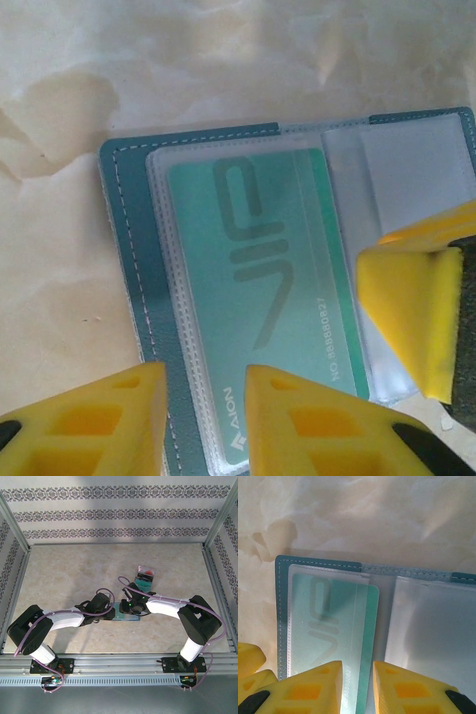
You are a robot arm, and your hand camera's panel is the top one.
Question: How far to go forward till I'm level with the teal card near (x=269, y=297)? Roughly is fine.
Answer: roughly 3 cm

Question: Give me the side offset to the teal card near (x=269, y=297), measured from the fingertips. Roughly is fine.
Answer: 2 cm right

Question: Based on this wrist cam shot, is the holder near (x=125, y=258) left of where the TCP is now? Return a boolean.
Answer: true

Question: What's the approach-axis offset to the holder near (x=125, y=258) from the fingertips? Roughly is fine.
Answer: roughly 2 cm

